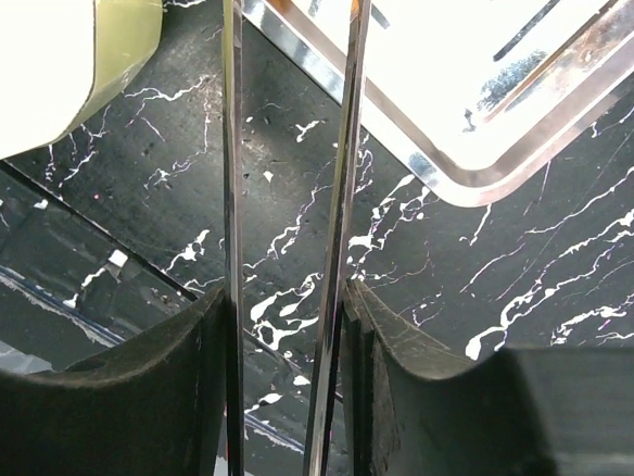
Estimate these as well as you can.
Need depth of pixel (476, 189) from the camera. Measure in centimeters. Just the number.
25.6

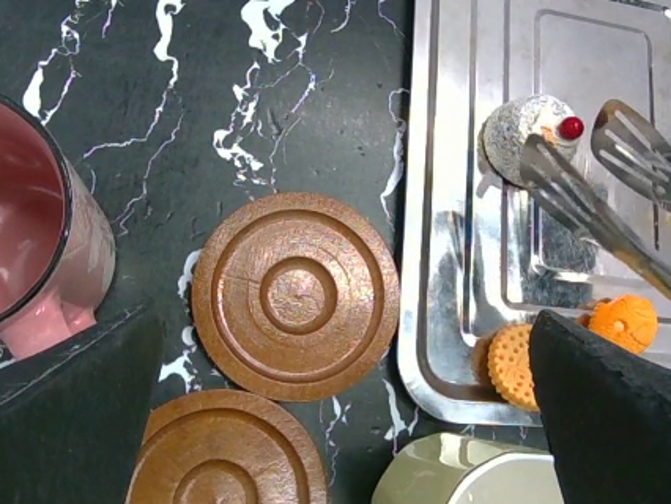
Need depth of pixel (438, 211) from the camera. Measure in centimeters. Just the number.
35.8

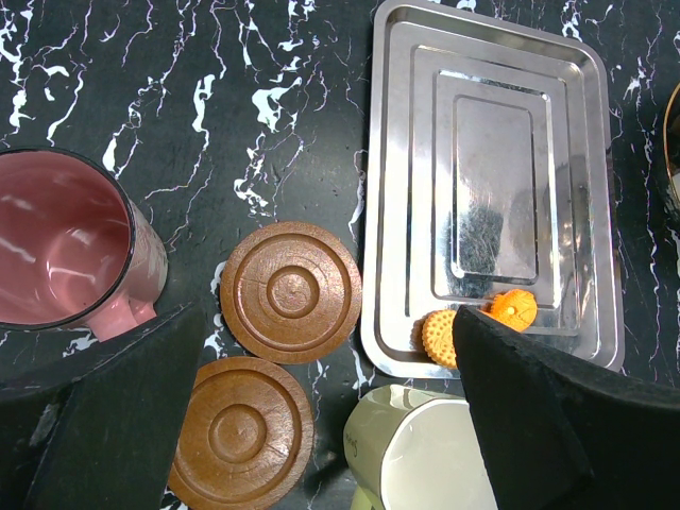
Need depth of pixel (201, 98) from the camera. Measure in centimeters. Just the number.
33.8

